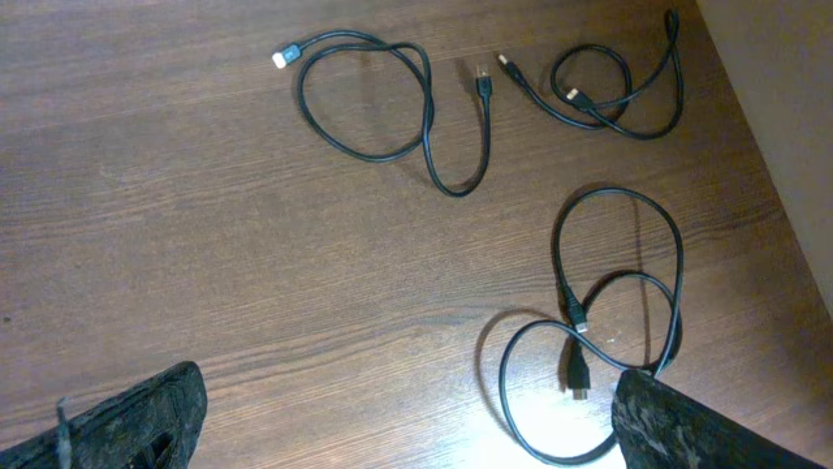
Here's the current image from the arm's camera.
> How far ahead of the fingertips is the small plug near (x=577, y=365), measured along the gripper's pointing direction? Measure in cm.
25.8 cm
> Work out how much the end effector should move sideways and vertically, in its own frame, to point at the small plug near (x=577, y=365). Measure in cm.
16.3 cm to the right / 22.3 cm down
